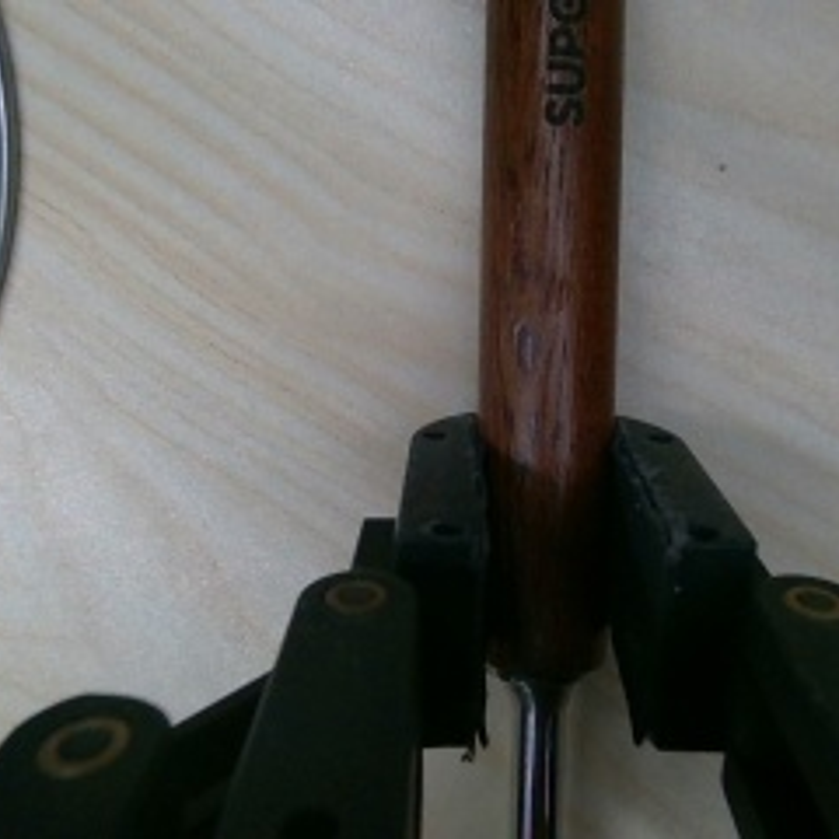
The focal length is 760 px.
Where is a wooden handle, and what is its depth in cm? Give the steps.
Pixel: (554, 40)
Endpoints: (479, 338), (612, 341)
Span in the image = sqrt((612 - 479)^2 + (341 - 338)^2) = 133 px
Real span: about 1.5 cm
Distance = focal length * real span / span in the image = 760 * 1.5 / 133 = 8.6 cm
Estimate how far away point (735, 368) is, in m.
0.109
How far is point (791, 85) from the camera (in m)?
0.107
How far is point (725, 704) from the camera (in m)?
0.073
